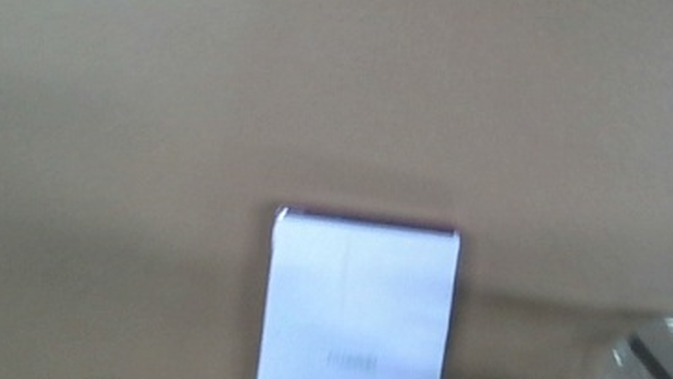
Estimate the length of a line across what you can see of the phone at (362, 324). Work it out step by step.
Actual size ≈ 7.5 cm
Edge pixels: (263, 312), (447, 336)
Apparent size = sqrt((447 - 263)^2 + (336 - 312)^2) = 186 px
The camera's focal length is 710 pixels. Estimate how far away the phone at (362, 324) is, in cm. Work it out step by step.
Distance from the camera = focal length * actual size / apparent size = 710 * 7.5 / 186 = 28.6 cm
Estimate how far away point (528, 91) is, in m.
0.292
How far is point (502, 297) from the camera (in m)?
0.300
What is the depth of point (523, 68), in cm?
29.1
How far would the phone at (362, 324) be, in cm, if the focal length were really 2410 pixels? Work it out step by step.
Distance from the camera = focal length * actual size / apparent size = 2410 * 7.5 / 186 = 97.2 cm
